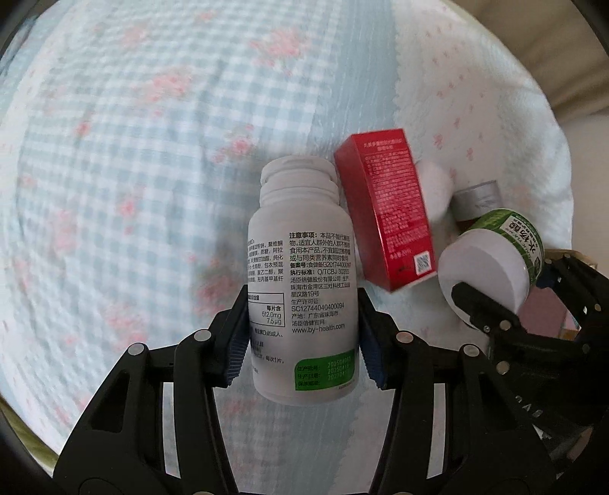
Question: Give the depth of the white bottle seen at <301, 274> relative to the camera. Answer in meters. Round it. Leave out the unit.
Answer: 0.09

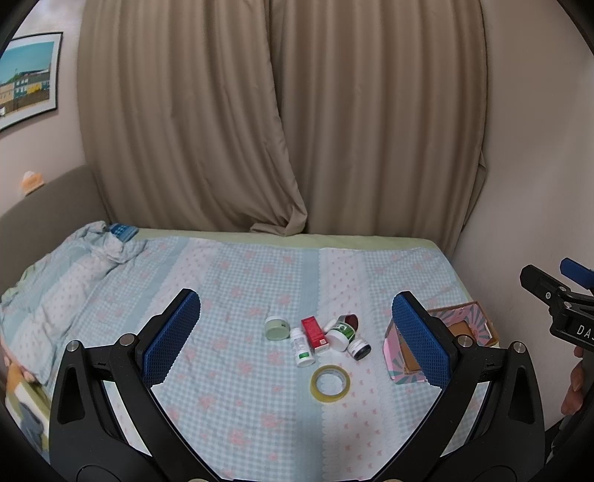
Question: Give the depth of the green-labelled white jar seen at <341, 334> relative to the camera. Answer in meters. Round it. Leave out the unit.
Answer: 0.59

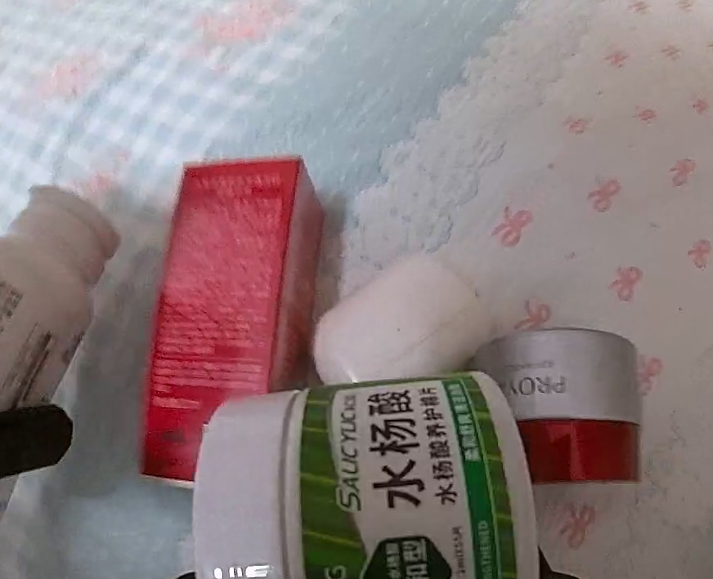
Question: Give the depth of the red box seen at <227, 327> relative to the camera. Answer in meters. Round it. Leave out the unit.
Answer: 0.14

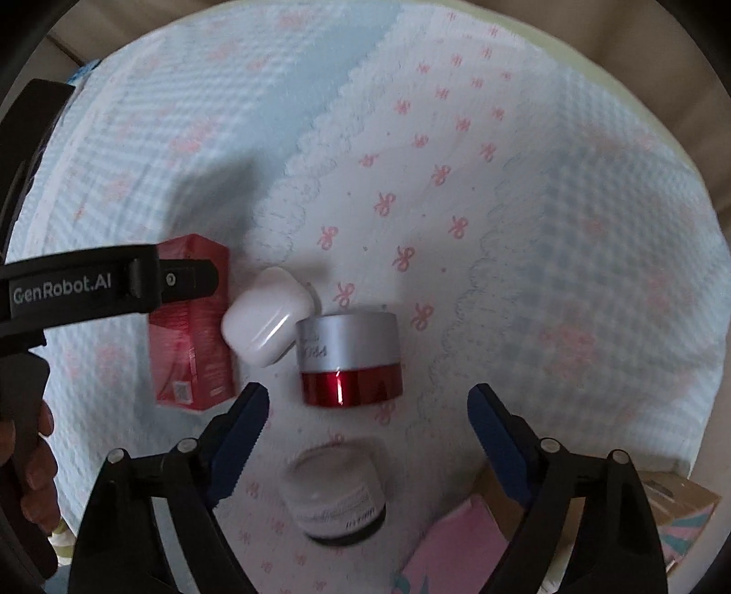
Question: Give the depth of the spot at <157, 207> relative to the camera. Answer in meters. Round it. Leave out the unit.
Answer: 0.17

